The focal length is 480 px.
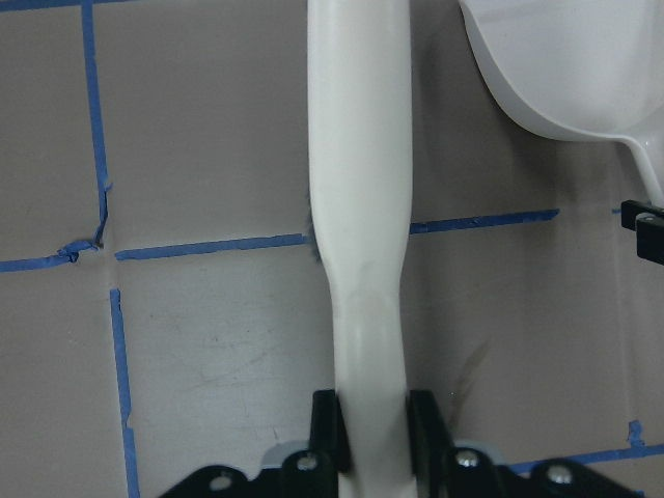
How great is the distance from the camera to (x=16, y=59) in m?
0.438

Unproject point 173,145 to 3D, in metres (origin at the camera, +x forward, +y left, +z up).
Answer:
(0.445, 0.149, 0.097)

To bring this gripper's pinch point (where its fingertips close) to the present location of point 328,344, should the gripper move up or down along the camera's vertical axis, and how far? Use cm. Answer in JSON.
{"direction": "down", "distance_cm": 3.1}

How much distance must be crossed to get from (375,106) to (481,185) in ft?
1.041

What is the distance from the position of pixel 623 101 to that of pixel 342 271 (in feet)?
1.407

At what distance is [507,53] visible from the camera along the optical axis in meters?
0.454

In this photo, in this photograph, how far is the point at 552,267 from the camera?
0.462m

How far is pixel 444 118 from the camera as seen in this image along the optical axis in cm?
45.6

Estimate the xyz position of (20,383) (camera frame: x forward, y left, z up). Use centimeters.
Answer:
(44.2, 29.0, -12.2)

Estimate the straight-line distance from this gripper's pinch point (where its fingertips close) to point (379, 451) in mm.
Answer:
13

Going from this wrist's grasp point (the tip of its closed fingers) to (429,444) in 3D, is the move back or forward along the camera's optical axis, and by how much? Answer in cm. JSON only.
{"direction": "back", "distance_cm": 3.7}

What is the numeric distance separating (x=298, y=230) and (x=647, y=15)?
0.397m

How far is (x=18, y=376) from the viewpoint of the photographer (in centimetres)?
44.1

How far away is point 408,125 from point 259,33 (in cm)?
33.0

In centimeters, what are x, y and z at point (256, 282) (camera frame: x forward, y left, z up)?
(45.0, 7.3, -3.0)

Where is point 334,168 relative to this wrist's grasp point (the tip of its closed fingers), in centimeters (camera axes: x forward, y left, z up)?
(0.8, 1.3, 8.6)

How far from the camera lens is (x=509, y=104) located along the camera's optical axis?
43.4 centimetres

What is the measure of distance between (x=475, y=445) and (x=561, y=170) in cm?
27.6

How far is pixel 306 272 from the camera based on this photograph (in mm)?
452

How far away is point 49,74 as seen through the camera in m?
0.440

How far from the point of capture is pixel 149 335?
446 millimetres

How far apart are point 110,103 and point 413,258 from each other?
1.036 feet
